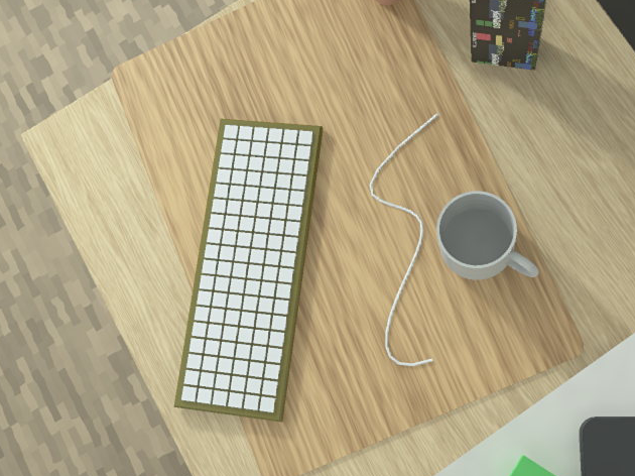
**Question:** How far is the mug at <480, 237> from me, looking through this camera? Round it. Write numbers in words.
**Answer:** one hundred eight centimetres

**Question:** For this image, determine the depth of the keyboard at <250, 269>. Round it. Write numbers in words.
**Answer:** one hundred eleven centimetres

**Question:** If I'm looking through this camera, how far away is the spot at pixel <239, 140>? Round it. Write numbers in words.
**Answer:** one hundred fifteen centimetres

